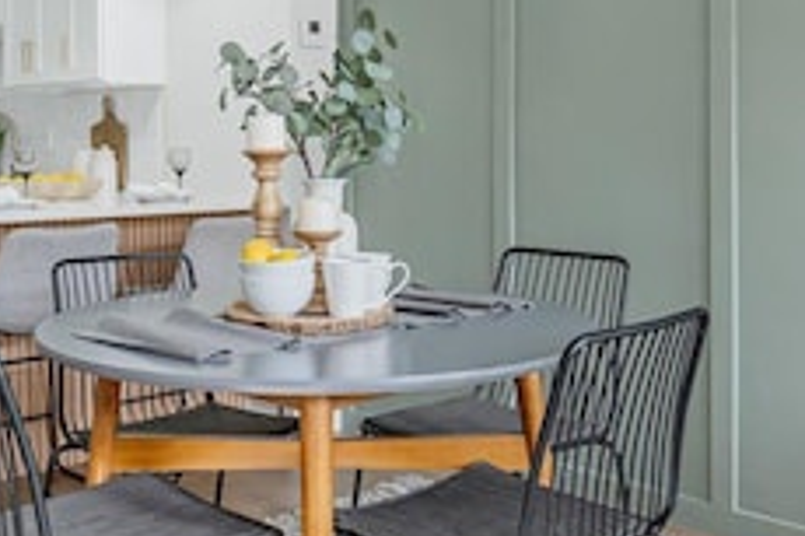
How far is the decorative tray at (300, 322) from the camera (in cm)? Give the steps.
Endpoints: (221, 318), (391, 320)
Actual size ≈ 31.9 cm
Size in pixels = √((391 − 221)² + (320 − 318)²) = 170 px
Focal length ≈ 1070 px
Distance from the camera = focal length × actual size / size in pixels = 1070 × 31.9 / 170 = 200.8 cm
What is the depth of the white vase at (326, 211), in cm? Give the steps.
Endpoints: (326, 178), (326, 254)
Actual size ≈ 15.2 cm
Size in pixels = 254 − 178 = 76 px
Distance from the camera = focal length × actual size / size in pixels = 1070 × 15.2 / 76 = 214.0 cm
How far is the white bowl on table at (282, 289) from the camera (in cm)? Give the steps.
Endpoints: (240, 284), (315, 284)
Actual size ≈ 13.8 cm
Size in pixels = 315 − 240 = 75 px
Distance from the camera = focal length × actual size / size in pixels = 1070 × 13.8 / 75 = 196.9 cm
